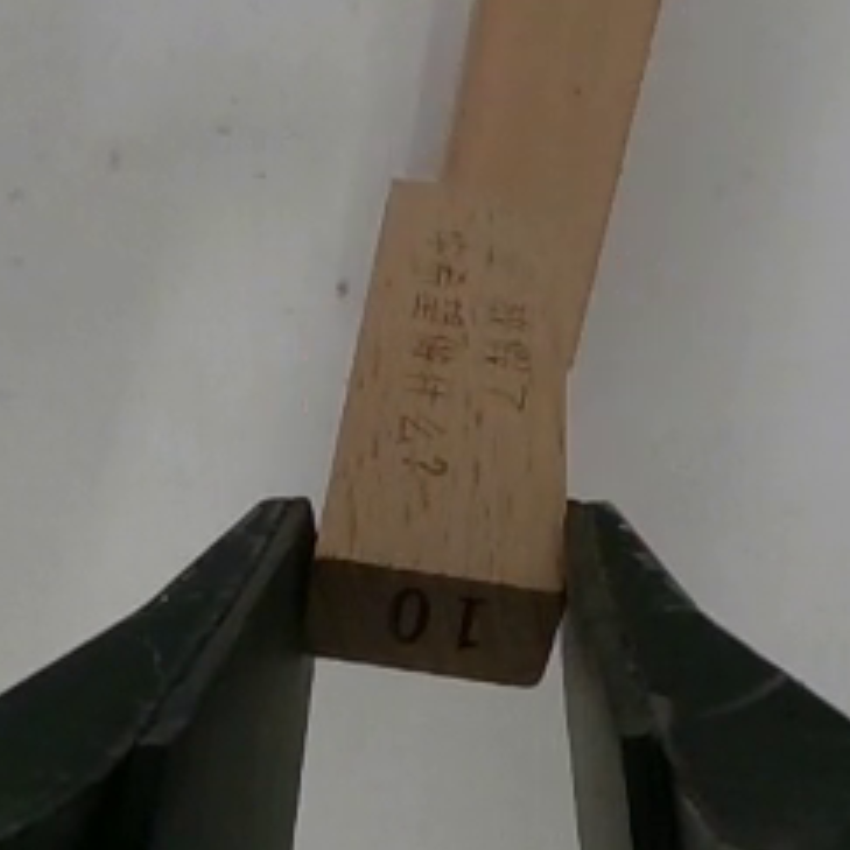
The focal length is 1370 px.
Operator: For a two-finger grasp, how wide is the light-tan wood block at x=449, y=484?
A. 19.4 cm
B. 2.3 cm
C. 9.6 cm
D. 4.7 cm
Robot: B
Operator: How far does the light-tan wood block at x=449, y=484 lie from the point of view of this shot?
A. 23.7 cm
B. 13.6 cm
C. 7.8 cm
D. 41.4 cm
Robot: B
